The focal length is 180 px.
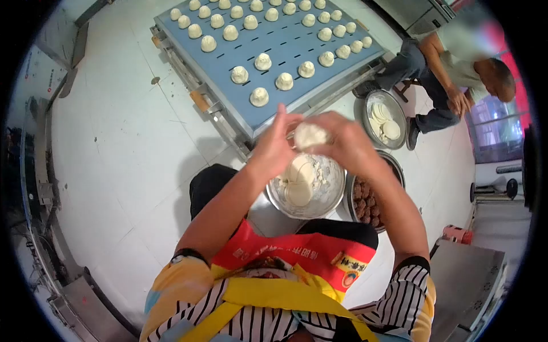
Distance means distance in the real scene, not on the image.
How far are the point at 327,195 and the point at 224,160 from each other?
545 millimetres

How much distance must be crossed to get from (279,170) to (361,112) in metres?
0.87

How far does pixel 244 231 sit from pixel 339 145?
318 millimetres

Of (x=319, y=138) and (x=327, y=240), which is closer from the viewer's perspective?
(x=319, y=138)

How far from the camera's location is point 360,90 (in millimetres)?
900

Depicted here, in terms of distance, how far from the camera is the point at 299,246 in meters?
0.55

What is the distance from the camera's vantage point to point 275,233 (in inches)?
32.24

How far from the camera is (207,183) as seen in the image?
619mm

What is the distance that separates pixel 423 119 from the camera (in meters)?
0.83

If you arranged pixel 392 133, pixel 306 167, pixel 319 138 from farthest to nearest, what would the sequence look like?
1. pixel 392 133
2. pixel 306 167
3. pixel 319 138

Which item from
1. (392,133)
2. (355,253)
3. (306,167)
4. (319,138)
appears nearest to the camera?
(319,138)

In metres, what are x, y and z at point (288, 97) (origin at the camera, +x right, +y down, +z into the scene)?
(0.073, -0.274, 0.624)

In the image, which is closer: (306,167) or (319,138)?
(319,138)

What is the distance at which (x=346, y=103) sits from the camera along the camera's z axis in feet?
3.03

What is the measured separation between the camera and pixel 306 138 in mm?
289

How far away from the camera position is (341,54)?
648 millimetres

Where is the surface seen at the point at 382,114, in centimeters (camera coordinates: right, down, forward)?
(72.7, -35.4, 91.1)

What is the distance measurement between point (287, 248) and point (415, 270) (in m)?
0.41

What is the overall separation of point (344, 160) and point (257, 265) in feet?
1.19

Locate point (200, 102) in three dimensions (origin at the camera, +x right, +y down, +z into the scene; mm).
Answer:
(-251, -244, 568)

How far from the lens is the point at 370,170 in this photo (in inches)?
8.94

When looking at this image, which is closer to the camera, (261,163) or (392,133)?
(261,163)

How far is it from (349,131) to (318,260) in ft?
1.39
